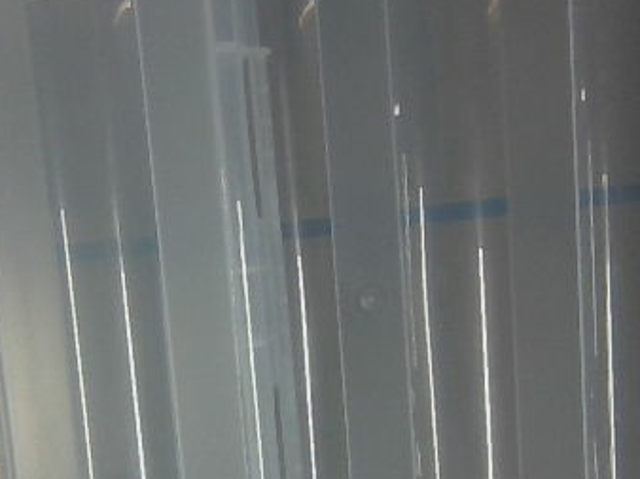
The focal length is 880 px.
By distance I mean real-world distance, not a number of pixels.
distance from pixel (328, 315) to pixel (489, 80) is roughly 15.5 centimeters
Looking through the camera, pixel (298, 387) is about 49.5 centimeters away.
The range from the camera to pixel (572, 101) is 48.8 centimeters.
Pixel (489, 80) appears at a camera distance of 48.6 centimeters.
